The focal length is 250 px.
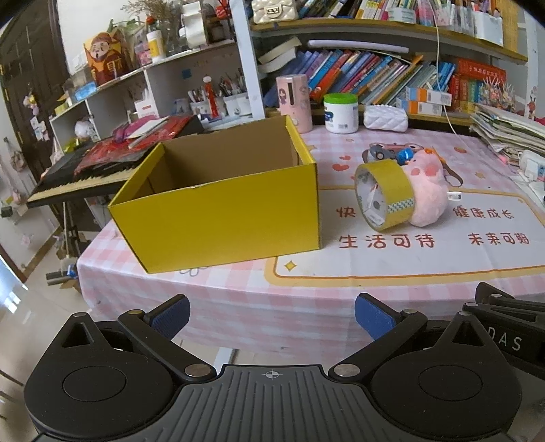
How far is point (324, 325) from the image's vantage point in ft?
0.955

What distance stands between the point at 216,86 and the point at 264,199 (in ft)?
2.719

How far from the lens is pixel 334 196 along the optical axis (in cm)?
40.6

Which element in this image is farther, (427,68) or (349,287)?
(427,68)

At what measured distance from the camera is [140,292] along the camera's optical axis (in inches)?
14.09

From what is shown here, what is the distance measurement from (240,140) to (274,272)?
0.260m

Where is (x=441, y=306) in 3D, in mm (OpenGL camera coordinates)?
(190, -82, -235)

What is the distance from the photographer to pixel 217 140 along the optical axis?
42.7 centimetres

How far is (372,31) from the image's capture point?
0.557 meters

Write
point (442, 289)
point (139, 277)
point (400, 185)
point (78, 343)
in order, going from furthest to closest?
point (139, 277), point (400, 185), point (442, 289), point (78, 343)

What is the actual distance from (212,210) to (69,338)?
21.6cm

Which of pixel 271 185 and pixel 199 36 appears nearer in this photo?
pixel 271 185

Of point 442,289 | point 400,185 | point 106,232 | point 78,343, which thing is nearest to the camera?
point 78,343

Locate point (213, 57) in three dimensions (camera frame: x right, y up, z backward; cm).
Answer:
(-25.2, 75.0, -86.1)

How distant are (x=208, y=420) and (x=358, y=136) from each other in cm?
68.0

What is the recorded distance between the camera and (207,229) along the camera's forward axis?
28.6 cm

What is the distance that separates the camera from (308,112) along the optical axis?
2.072ft

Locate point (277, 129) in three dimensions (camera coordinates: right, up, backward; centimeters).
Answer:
(0.6, 19.0, -43.2)

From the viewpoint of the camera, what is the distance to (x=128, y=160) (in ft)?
1.955

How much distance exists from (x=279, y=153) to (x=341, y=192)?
141 mm

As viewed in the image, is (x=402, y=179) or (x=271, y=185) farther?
(x=402, y=179)

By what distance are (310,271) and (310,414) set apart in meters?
0.254

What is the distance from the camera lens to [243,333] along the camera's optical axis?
13.99 inches
